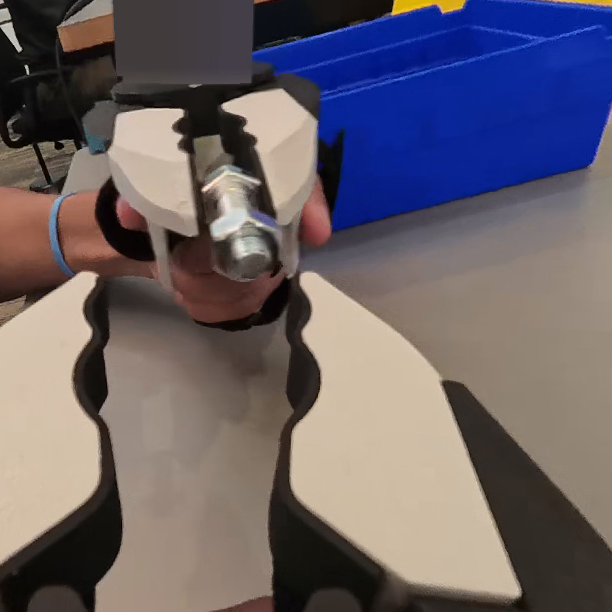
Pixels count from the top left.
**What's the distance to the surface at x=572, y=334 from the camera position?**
The depth of the surface at x=572, y=334 is 30.2cm.

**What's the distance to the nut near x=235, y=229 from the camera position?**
The depth of the nut near x=235, y=229 is 12.7cm.

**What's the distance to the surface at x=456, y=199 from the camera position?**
The depth of the surface at x=456, y=199 is 43.6cm.

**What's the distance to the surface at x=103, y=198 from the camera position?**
The depth of the surface at x=103, y=198 is 20.7cm.

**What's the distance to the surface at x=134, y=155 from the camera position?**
The depth of the surface at x=134, y=155 is 16.2cm.

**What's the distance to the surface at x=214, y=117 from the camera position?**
The depth of the surface at x=214, y=117 is 22.5cm.

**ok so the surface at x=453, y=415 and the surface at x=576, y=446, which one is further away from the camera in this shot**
Of the surface at x=453, y=415 and the surface at x=576, y=446, the camera is farther from the surface at x=576, y=446.

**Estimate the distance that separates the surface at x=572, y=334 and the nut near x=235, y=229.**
As the crow flies, the surface at x=572, y=334 to the nut near x=235, y=229 is 23.0cm.

